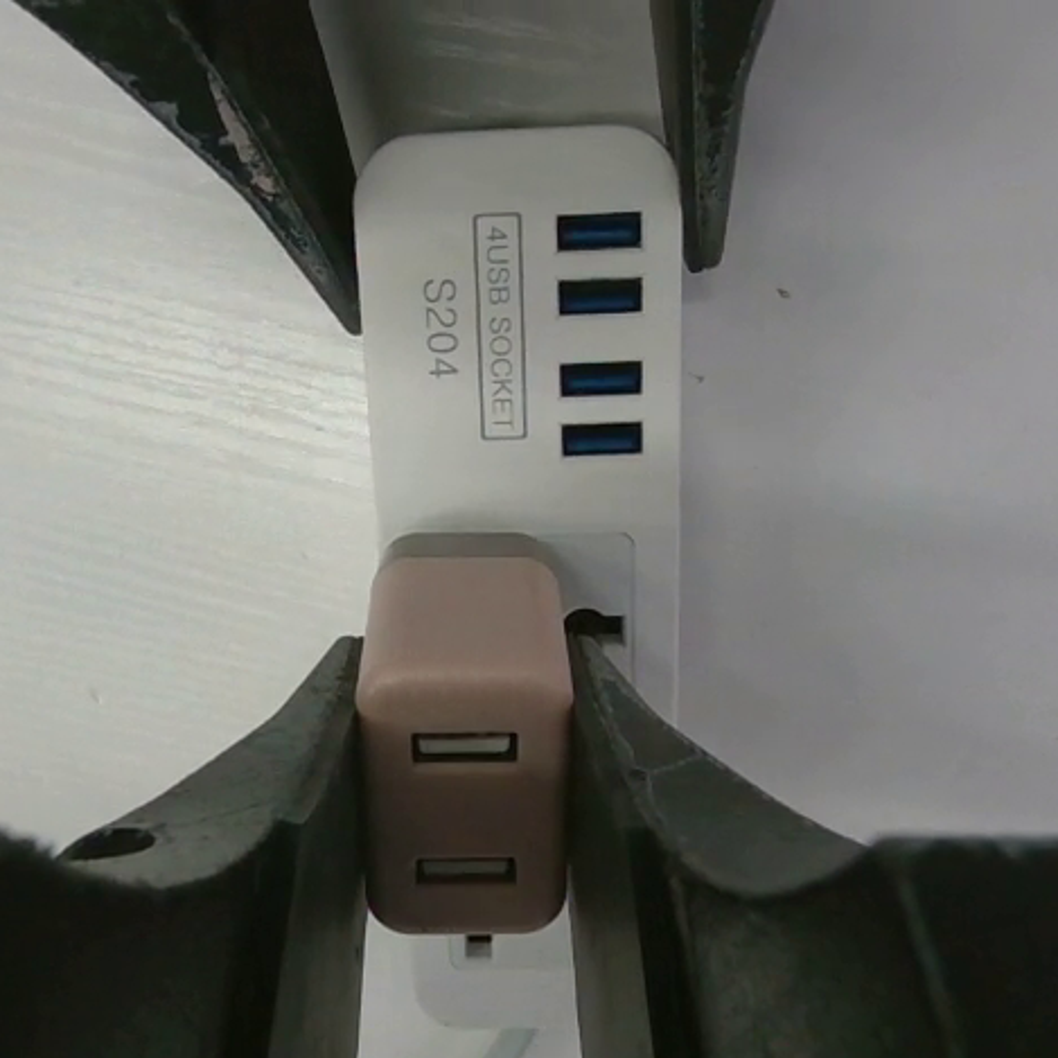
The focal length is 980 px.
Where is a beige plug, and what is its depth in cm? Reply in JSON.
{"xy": [465, 698], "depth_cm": 11.2}
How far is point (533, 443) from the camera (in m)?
0.150
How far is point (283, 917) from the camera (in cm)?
6.5
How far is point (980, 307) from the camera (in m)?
0.171
